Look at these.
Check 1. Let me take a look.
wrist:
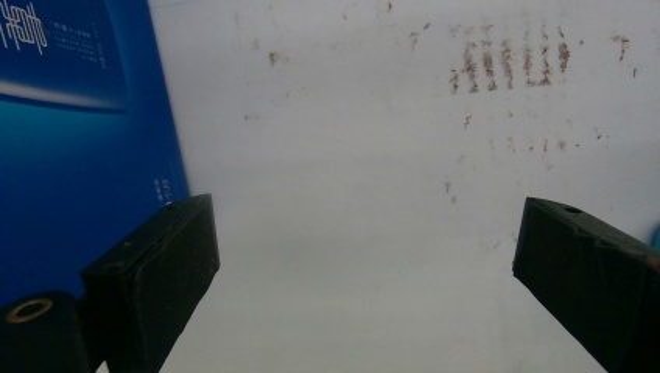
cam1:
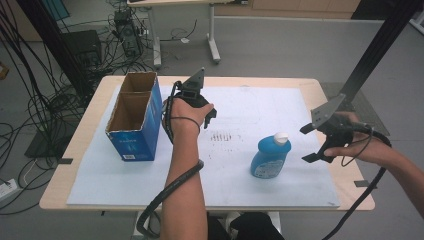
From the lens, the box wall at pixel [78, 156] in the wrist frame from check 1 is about 0.151 metres away.
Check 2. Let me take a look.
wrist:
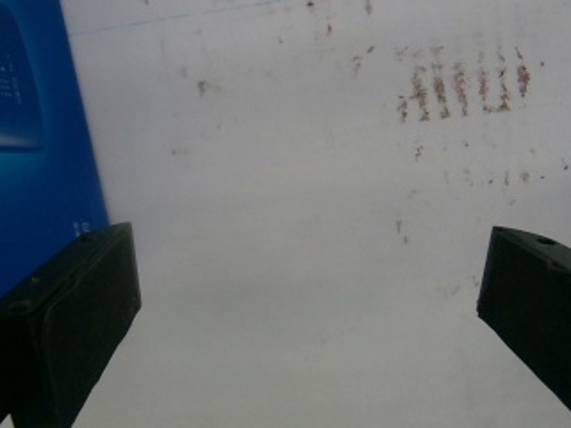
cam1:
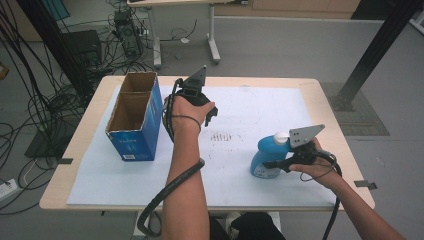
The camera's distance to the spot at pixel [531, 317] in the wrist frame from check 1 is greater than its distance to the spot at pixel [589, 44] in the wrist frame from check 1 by 0.044 metres.
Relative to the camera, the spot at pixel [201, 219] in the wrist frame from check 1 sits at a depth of 0.090 metres.
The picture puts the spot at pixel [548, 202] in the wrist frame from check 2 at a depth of 0.234 metres.
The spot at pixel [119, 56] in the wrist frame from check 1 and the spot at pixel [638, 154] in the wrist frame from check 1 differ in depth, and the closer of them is the spot at pixel [119, 56] in the wrist frame from check 1.
